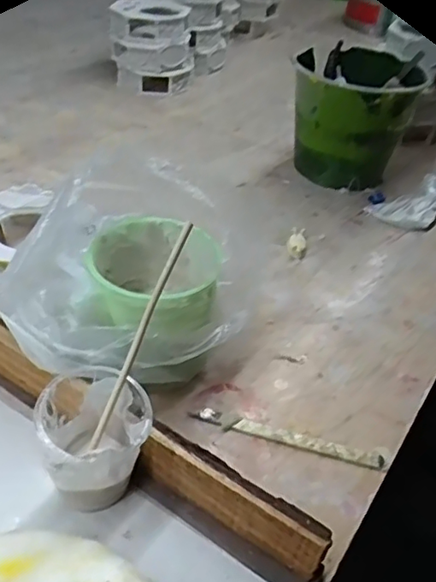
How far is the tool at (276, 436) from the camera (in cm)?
44.5
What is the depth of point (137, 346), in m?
0.36
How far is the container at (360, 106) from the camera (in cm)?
71.4
